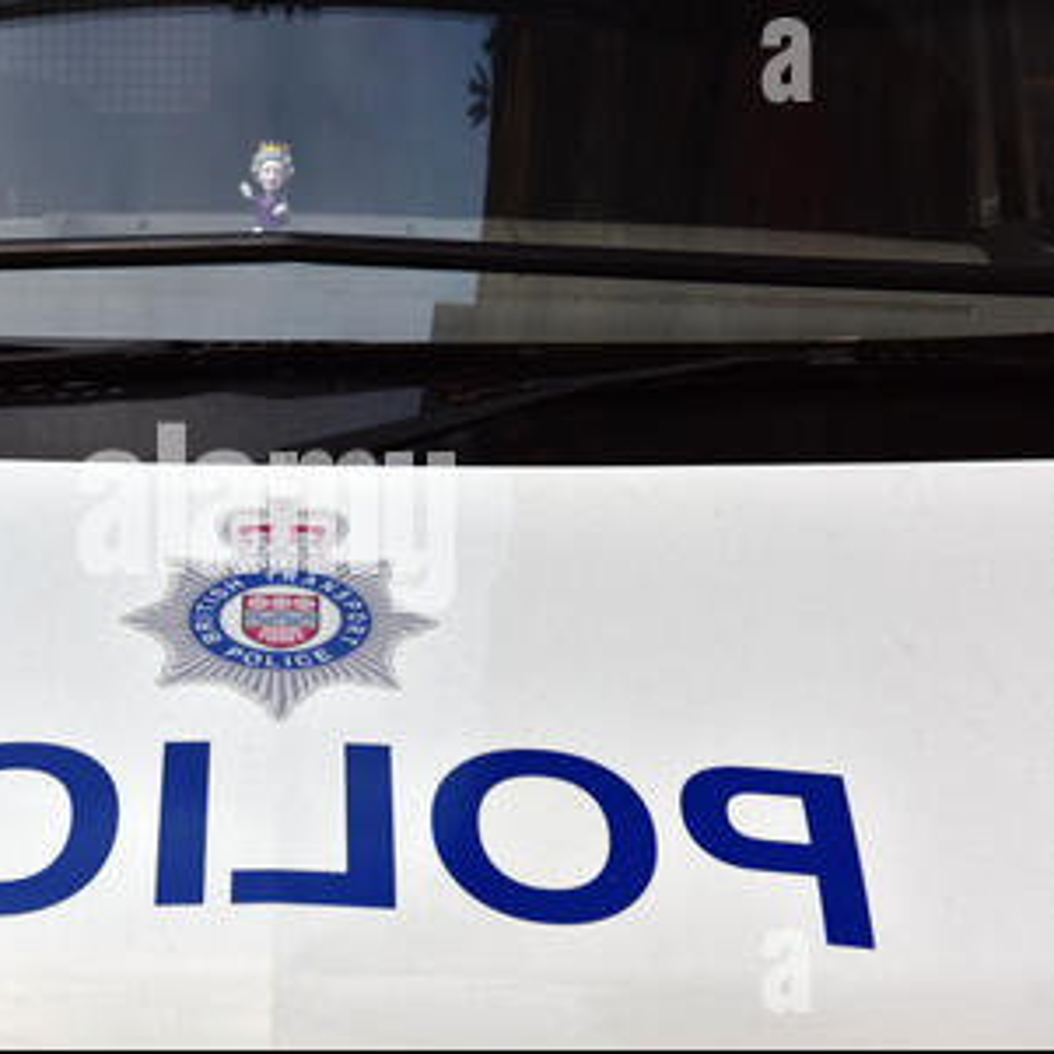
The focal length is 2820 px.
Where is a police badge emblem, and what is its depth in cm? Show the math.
Location: (278, 614)
Edges: (127, 618), (432, 621)
Apparent span = sqrt((432 - 127)**2 + (621 - 618)**2) = 305 px
Real span ~ 26.9 cm
Depth = focal length * real span / apparent span = 2820 * 26.9 / 305 = 248.7 cm
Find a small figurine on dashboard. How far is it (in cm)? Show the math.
Location: (271, 187)
Edges: (267, 229), (274, 141)
Apparent span = sqrt((274 - 267)**2 + (229 - 141)**2) = 88 px
Real span ~ 8.5 cm
Depth = focal length * real span / apparent span = 2820 * 8.5 / 88 = 272.4 cm
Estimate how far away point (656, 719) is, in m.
2.396
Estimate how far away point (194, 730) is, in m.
2.379
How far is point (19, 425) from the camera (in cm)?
265.3
